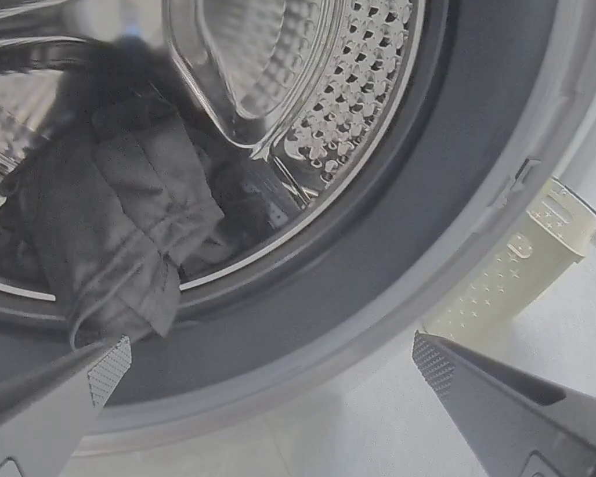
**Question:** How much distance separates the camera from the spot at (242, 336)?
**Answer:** 185 millimetres

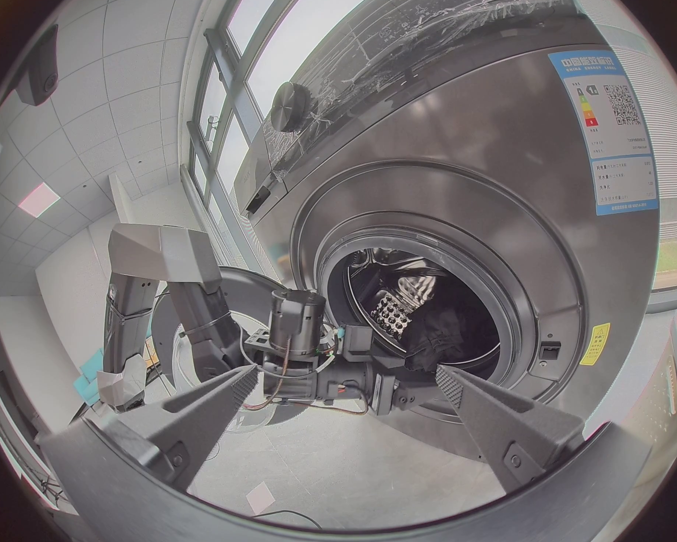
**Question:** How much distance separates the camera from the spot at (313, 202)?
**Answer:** 240 millimetres

